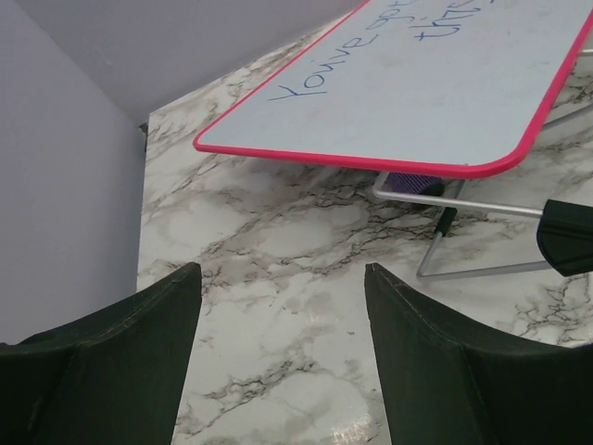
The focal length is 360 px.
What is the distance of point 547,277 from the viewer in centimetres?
26.1

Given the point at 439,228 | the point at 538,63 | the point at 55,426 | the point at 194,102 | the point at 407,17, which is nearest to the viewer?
the point at 55,426

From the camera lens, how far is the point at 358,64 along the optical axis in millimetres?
352

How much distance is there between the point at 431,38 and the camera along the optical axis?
1.088 ft

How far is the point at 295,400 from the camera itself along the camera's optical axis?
11.07 inches

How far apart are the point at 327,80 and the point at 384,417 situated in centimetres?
29.5

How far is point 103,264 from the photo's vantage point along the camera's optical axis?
411 millimetres

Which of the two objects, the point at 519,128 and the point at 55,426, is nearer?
the point at 55,426

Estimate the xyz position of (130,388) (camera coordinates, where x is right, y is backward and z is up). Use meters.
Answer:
(-0.041, -0.087, -0.039)

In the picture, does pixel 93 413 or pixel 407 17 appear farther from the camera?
pixel 407 17

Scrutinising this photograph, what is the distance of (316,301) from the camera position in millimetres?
318

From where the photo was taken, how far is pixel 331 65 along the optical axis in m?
0.379

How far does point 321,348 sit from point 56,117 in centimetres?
41.8

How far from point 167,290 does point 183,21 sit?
536mm

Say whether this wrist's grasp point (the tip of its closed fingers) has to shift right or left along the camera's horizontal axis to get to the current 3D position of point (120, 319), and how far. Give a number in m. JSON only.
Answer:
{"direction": "left", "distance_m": 0.037}

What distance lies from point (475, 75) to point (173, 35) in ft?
1.500

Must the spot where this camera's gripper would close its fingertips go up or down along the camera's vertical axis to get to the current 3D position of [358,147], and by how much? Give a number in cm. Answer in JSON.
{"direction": "up", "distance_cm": 7.1}

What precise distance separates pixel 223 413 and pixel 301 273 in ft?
0.439

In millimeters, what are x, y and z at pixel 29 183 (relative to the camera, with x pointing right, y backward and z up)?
(-273, -363, 44)

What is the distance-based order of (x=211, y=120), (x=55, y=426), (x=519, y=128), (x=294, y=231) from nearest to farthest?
(x=55, y=426)
(x=519, y=128)
(x=294, y=231)
(x=211, y=120)

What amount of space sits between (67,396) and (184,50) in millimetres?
591

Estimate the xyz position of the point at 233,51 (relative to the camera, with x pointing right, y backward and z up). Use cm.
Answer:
(-10.5, -57.1, 27.7)

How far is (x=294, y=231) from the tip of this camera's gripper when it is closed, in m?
0.219

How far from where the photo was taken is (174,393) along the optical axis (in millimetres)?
116

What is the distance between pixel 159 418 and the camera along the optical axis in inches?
4.12

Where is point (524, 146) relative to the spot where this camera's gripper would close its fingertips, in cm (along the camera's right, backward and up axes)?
(11.9, -3.0, 5.9)
